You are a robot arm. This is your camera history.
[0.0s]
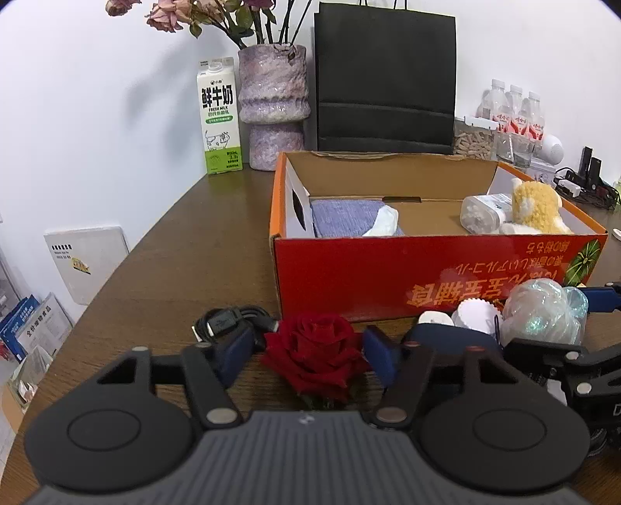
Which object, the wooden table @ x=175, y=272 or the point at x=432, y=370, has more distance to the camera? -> The wooden table @ x=175, y=272
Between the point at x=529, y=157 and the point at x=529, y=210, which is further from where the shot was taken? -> The point at x=529, y=157
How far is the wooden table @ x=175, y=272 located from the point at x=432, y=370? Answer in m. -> 0.251 meters
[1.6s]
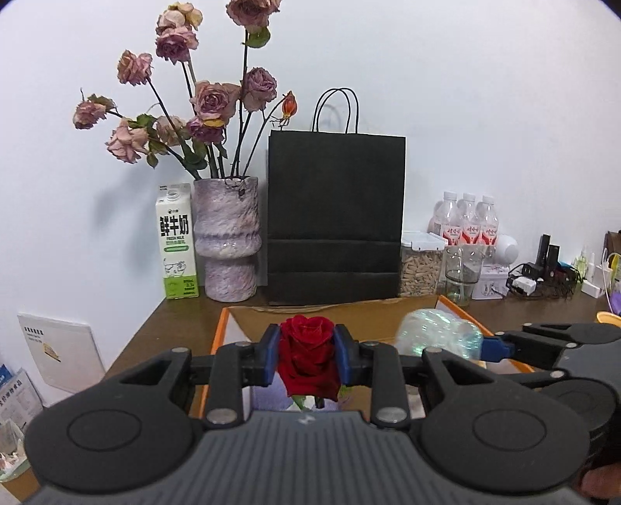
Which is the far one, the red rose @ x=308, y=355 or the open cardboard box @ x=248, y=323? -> The open cardboard box
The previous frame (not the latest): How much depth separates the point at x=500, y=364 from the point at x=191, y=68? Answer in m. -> 0.433 meters
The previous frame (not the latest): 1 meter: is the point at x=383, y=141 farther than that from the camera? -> Nope
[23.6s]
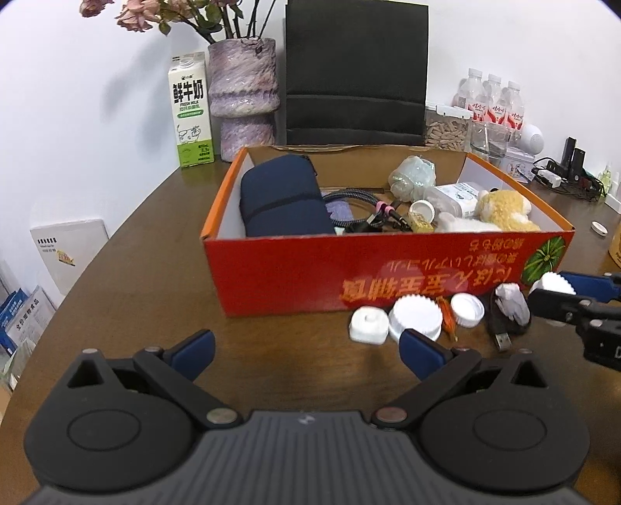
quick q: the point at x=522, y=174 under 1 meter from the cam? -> Yep
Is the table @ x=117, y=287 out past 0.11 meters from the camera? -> Yep
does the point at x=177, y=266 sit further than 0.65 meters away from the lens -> Nope
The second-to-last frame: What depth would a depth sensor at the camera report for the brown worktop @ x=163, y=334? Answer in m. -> 0.438 meters
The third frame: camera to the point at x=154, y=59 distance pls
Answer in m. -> 0.477 meters
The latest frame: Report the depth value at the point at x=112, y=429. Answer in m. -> 0.045 meters
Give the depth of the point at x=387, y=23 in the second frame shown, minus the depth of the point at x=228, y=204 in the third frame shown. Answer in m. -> 0.277 meters
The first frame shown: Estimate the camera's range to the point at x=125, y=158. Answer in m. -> 0.621 meters
